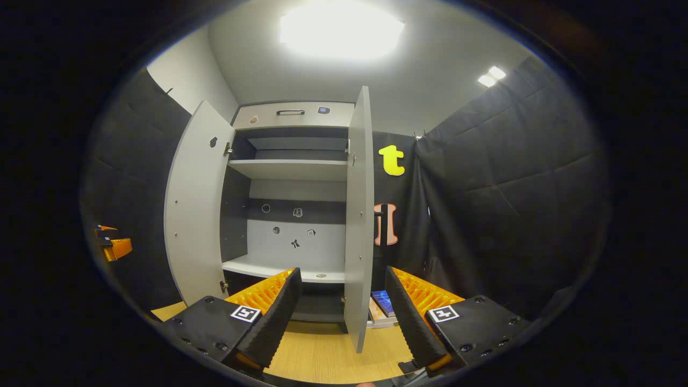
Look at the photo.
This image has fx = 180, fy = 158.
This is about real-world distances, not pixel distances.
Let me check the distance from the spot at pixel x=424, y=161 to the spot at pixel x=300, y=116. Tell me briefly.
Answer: approx 0.936 m
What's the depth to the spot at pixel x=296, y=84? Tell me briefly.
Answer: I'd estimate 1.500 m.
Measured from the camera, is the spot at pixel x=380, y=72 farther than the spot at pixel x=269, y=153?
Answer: Yes.
